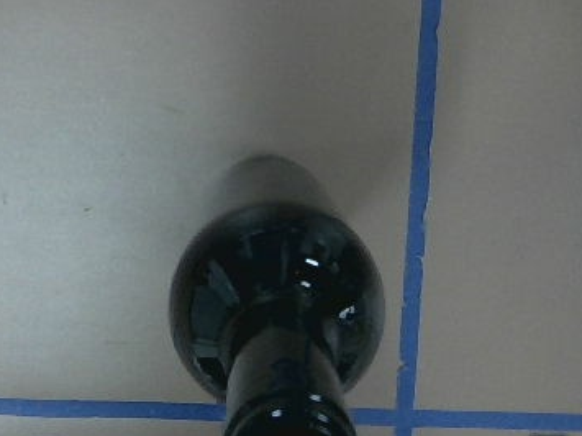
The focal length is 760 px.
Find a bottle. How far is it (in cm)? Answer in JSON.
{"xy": [276, 287], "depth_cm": 22.7}
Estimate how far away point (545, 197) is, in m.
0.394
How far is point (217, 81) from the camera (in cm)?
39.0
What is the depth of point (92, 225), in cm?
40.4
